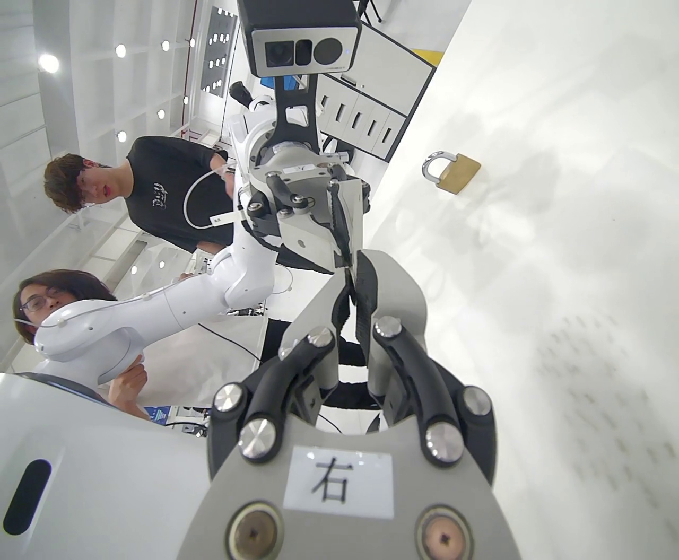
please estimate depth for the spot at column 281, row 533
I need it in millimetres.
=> 44 mm.
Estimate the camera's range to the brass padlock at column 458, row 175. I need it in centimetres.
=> 29.5 cm.
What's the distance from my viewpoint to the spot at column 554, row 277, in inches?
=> 7.4 in.
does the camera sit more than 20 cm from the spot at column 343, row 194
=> No.
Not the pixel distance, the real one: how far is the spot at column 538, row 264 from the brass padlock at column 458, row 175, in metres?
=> 0.142 m.
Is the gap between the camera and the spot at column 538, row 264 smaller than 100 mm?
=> No.
